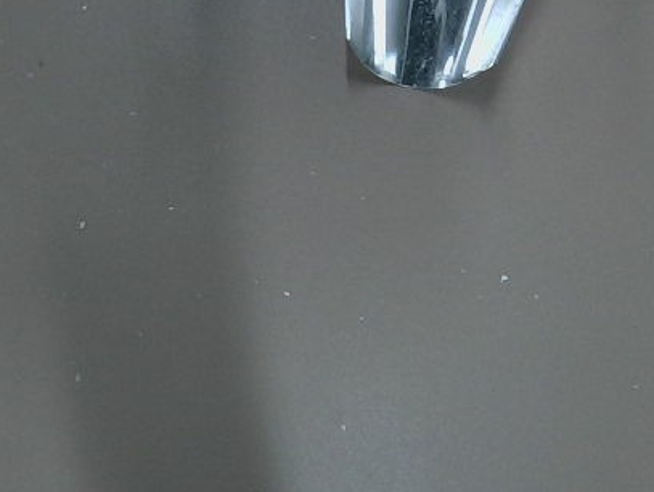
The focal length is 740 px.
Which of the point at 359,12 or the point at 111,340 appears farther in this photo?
the point at 111,340

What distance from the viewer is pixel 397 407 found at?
0.358m

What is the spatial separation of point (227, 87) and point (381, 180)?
3.37 inches

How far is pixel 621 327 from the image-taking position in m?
0.356

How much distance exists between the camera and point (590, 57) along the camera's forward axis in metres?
0.348

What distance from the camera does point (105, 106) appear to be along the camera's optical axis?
0.350m

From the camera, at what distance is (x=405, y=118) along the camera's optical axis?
0.350m

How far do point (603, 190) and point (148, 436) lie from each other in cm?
24.6

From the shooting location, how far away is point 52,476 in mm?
361

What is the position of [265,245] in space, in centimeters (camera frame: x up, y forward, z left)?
(0.0, 35.4, 2.9)

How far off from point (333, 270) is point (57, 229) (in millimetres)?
134

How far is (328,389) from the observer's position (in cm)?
35.8

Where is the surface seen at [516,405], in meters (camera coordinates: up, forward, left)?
(-0.076, 0.358, -0.090)

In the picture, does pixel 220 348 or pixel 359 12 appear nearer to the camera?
pixel 359 12

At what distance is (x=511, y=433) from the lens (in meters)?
0.359

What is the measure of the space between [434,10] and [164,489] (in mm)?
257

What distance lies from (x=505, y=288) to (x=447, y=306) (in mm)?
29

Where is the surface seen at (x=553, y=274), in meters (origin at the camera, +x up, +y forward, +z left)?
(-0.013, 0.354, -0.107)

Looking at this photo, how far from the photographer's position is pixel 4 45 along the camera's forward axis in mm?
349

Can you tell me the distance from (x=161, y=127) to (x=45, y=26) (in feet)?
0.241

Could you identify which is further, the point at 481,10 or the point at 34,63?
the point at 34,63
